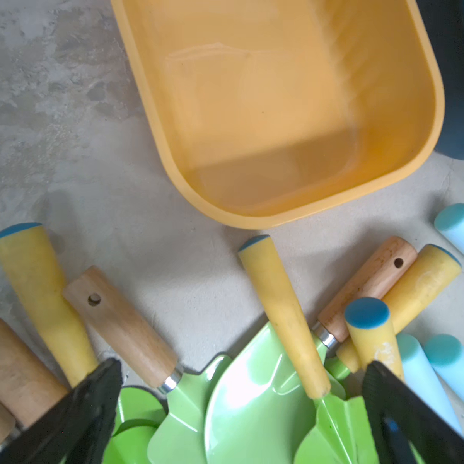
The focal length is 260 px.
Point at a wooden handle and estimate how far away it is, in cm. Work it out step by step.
Position in the image: (94, 297)
Opposite edges: (77, 278), (167, 377)
Size in the image = sqrt((167 - 77)**2 + (377 - 278)**2) = 134 px
Actual size ~ 7.7 cm
Distance = focal length * actual size / size in the image = 260 * 7.7 / 134 = 14.9 cm
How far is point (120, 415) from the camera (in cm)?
17.1
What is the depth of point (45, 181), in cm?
17.9
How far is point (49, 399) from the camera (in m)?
0.146
